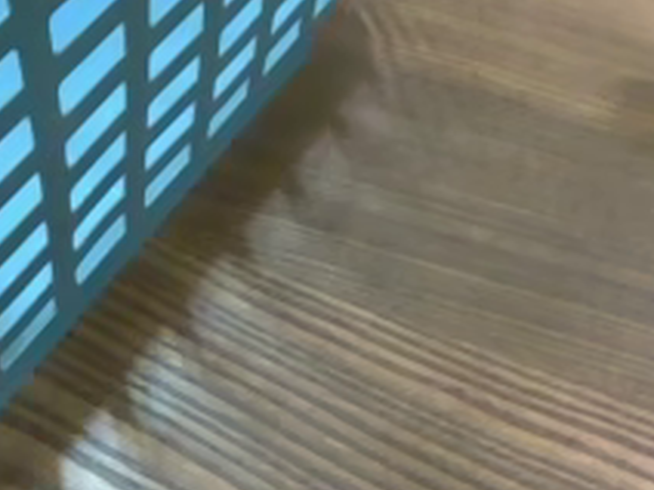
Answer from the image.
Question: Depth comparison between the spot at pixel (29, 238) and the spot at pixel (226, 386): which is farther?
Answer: The spot at pixel (226, 386).

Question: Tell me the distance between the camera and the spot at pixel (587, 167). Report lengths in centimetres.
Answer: 41.7 cm.

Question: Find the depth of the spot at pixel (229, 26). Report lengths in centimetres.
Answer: 31.4 cm.

